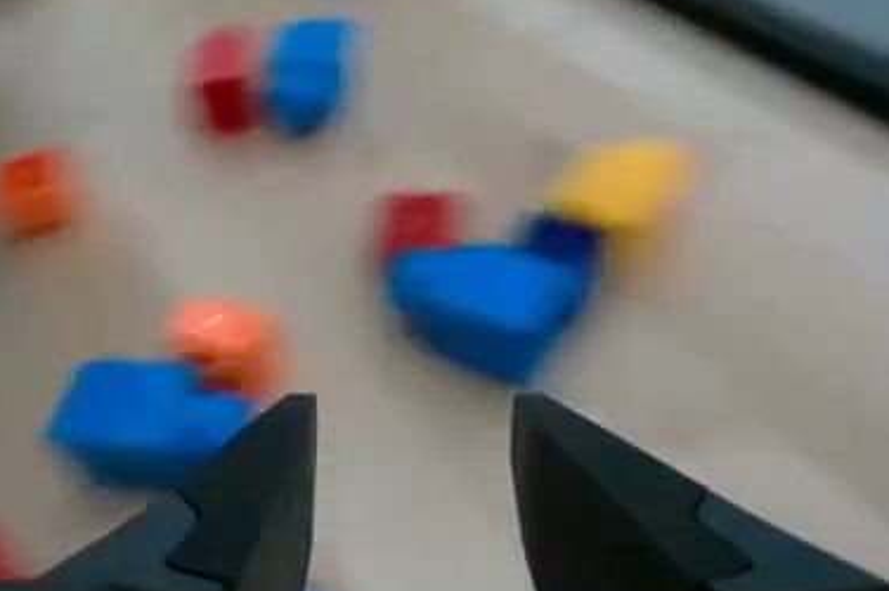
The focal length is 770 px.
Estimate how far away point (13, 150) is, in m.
0.40
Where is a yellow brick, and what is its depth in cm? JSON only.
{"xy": [623, 183], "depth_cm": 28.3}
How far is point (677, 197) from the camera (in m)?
0.32
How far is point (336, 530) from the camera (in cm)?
23.8
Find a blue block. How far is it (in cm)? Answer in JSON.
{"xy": [138, 426], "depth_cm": 23.7}
